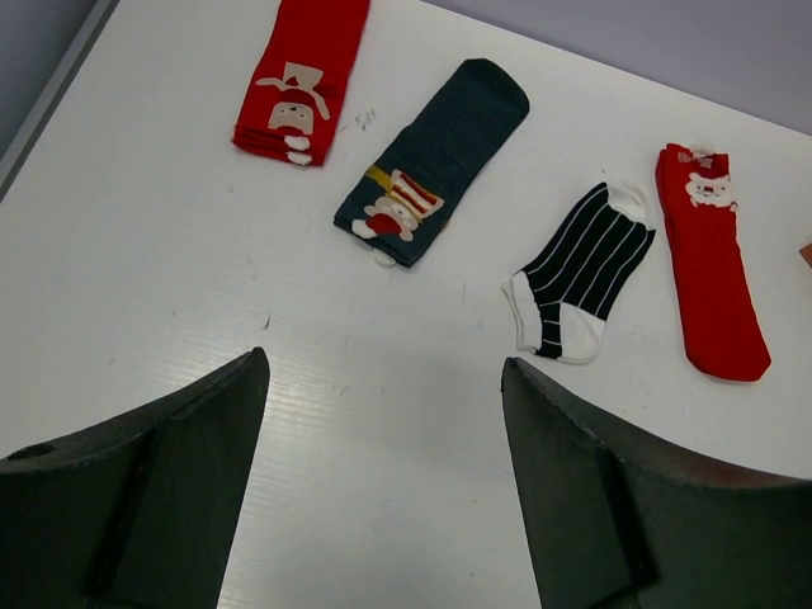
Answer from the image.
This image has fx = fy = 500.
Question: To reach the black-and-white striped sock at column 562, row 294, which way would the navy fabric sock at column 404, row 199 need to slide across the image, right or left?
Answer: right

Question: Which vertical direction in the image is the black-and-white striped sock at column 562, row 294 from the navy fabric sock at column 404, row 199? Answer up or down.
Answer: down

